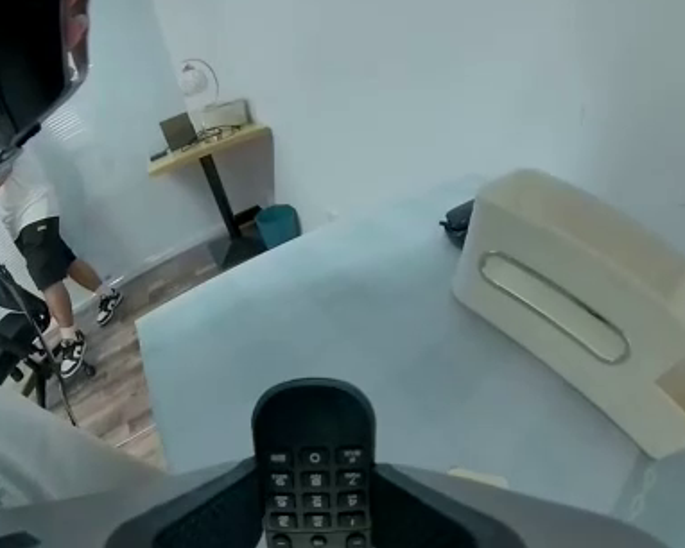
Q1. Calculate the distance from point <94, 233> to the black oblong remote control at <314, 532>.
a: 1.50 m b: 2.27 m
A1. b: 2.27 m

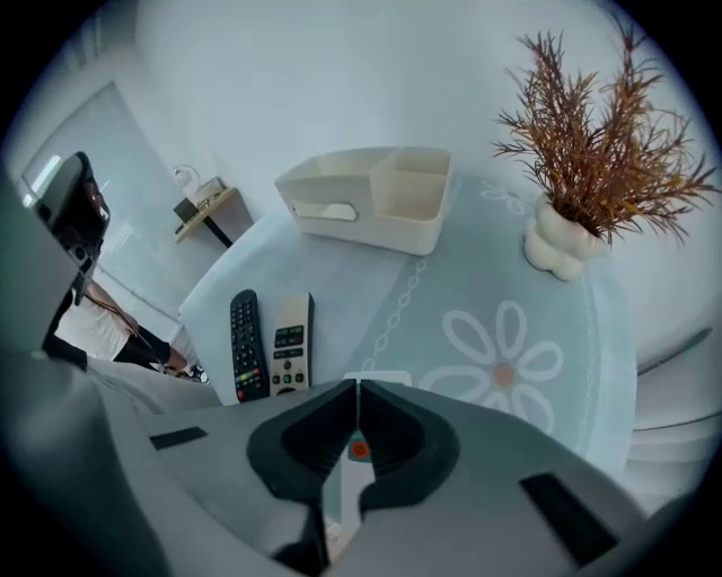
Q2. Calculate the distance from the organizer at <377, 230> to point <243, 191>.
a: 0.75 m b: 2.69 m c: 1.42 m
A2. c: 1.42 m

